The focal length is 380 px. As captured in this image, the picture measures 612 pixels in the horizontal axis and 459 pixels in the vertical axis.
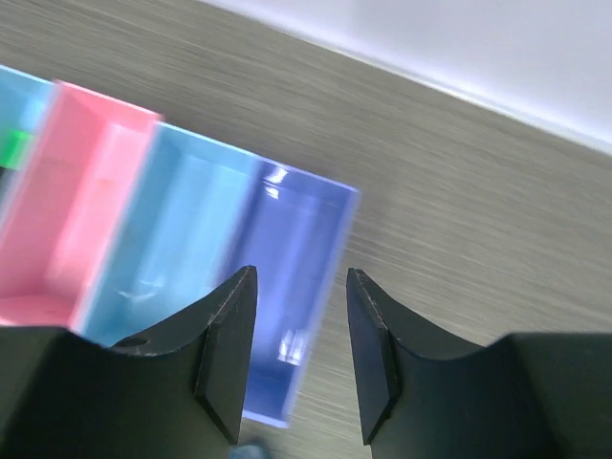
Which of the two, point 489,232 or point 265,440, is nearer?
point 265,440

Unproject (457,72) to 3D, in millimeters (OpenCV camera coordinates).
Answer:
(135, -141, 335)

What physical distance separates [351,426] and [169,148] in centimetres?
27.3

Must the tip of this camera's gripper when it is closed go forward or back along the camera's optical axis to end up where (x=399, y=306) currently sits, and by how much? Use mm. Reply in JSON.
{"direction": "back", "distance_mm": 49}

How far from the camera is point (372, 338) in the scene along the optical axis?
92 mm

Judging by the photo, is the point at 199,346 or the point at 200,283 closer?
the point at 199,346

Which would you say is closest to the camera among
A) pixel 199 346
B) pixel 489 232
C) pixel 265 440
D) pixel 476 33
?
pixel 199 346

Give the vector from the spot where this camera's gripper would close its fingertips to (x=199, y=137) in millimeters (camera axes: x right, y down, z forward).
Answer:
(-72, -82, 111)

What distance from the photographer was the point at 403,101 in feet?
1.128

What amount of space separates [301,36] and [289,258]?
0.206m

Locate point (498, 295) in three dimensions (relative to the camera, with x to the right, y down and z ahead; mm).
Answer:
(171, 59, 332)

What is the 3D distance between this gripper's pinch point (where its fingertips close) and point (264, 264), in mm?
177

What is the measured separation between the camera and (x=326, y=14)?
1.055ft

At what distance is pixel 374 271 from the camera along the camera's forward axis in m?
0.328

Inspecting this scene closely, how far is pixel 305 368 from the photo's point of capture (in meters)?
0.317

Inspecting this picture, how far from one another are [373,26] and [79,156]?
26.7 centimetres

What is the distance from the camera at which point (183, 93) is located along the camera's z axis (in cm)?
33.4

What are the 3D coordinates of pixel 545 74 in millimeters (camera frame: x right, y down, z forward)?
(193, -126, 300)

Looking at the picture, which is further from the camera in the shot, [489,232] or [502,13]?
[489,232]

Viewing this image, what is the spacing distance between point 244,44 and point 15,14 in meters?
0.205

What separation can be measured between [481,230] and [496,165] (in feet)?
0.206

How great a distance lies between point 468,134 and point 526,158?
0.059 metres

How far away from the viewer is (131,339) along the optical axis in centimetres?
7.4

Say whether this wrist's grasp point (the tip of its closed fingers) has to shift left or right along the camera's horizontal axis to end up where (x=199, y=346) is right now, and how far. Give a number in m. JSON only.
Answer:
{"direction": "left", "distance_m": 0.018}

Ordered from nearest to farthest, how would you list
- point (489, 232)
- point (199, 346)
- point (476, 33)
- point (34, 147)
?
point (199, 346) < point (34, 147) < point (476, 33) < point (489, 232)

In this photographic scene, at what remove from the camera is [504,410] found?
38 millimetres

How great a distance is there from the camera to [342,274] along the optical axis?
0.327m
